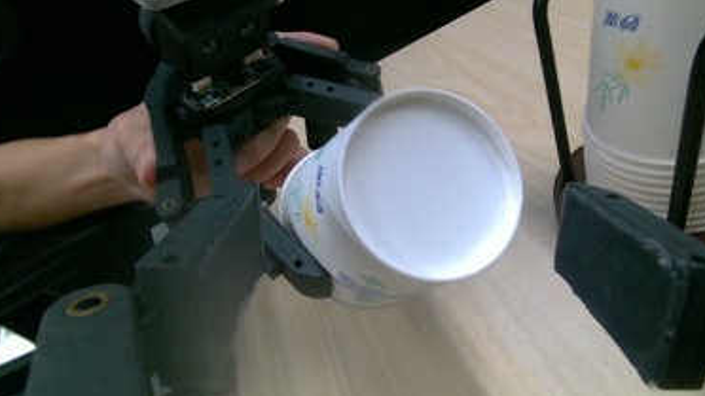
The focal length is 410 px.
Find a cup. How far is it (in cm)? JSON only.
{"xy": [398, 201], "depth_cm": 10.9}
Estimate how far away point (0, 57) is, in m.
0.630
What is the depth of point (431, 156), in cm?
11.4
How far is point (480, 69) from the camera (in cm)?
39.1
